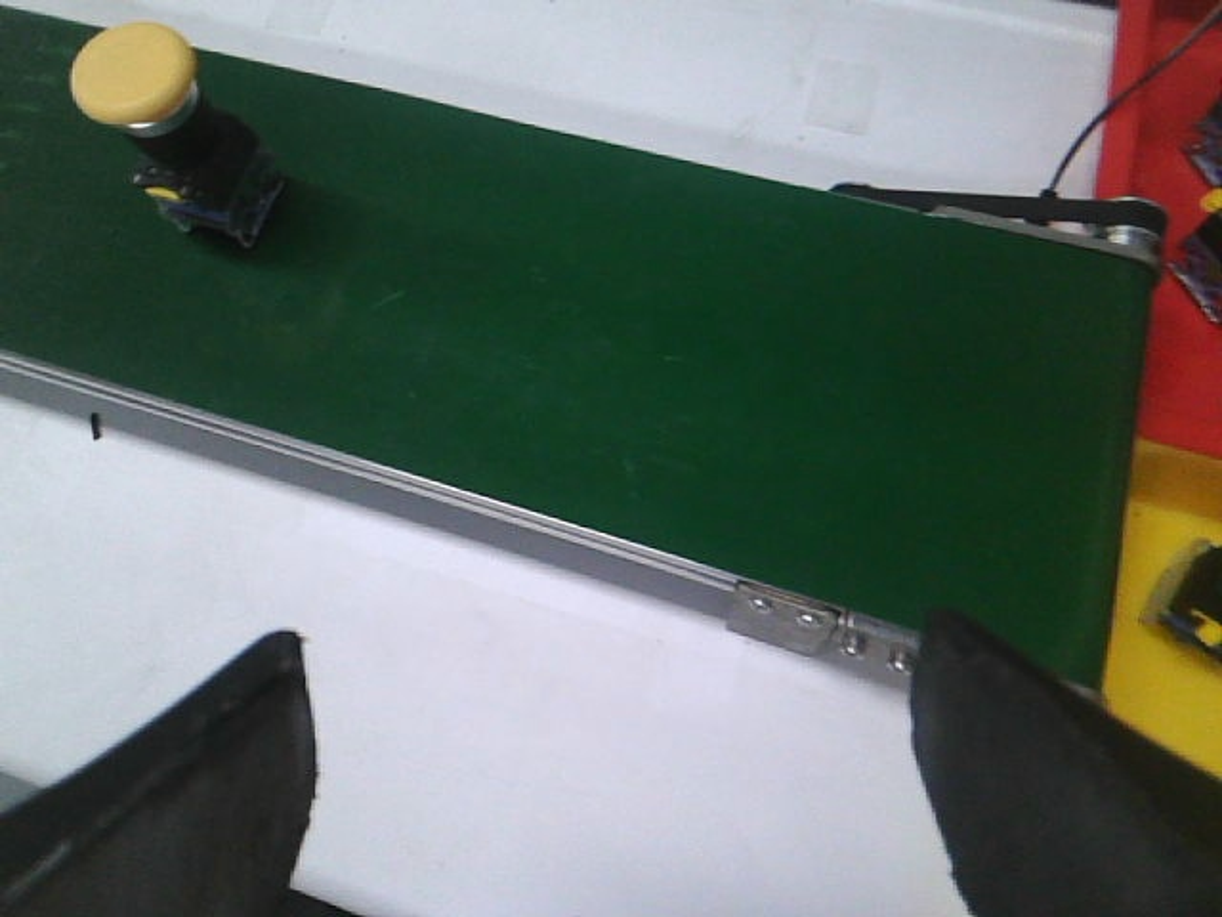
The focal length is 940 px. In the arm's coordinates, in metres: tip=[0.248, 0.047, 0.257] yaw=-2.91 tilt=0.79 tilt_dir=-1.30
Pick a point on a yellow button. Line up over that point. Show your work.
Yellow button: pixel (134, 71)
Going straight down, the gripper lands at: (658, 807)
Error right in the image ~ -0.150 m
Error up in the image ~ 0.206 m
Image right, in the arm's axes = (cos(yaw), sin(yaw)) = (cos(-2.91), sin(-2.91)) = (-0.973, -0.230)
Image up, in the arm's axes = (-sin(yaw), cos(yaw)) = (0.230, -0.973)
Move = error right * image right + error up * image up = -0.150 * (-0.973, -0.230) + 0.206 * (0.230, -0.973) = (0.193, -0.166) m
New position = tip + move = (0.248, 0.047) + (0.193, -0.166) = (0.441, -0.119) m
Length of the move = sqrt(0.193**2 + (-0.166)**2) = 0.255 m
Lined up before moving (within 0.02 m)? 0.255 >= 0.02, so no
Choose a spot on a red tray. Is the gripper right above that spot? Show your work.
Red tray: pixel (1142, 163)
Going straight down, the gripper lands at: (658, 807)
Error right in the image ~ 0.226 m
Error up in the image ~ 0.263 m
Image right, in the arm's axes = (cos(yaw), sin(yaw)) = (cos(-2.91), sin(-2.91)) = (-0.973, -0.230)
Image up, in the arm's axes = (-sin(yaw), cos(yaw)) = (0.230, -0.973)
Move = error right * image right + error up * image up = 0.226 * (-0.973, -0.230) + 0.263 * (0.230, -0.973) = (-0.159, -0.308) m
New position = tip + move = (0.248, 0.047) + (-0.159, -0.308) = (0.089, -0.261) m
Length of the move = sqrt((-0.159)**2 + (-0.308)**2) = 0.347 m
Lined up (within 0.02 m)? 0.347 >= 0.02, so no
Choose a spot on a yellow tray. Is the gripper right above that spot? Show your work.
Yellow tray: pixel (1159, 682)
Going straight down, the gripper lands at: (658, 807)
Error right in the image ~ 0.182 m
Error up in the image ~ 0.039 m
Image right, in the arm's axes = (cos(yaw), sin(yaw)) = (cos(-2.91), sin(-2.91)) = (-0.973, -0.230)
Image up, in the arm's axes = (-sin(yaw), cos(yaw)) = (0.230, -0.973)
Move = error right * image right + error up * image up = 0.182 * (-0.973, -0.230) + 0.039 * (0.230, -0.973) = (-0.168, -0.080) m
New position = tip + move = (0.248, 0.047) + (-0.168, -0.080) = (0.080, -0.033) m
Length of the move = sqrt((-0.168)**2 + (-0.080)**2) = 0.186 m
Lined up (within 0.02 m)? 0.186 >= 0.02, so no
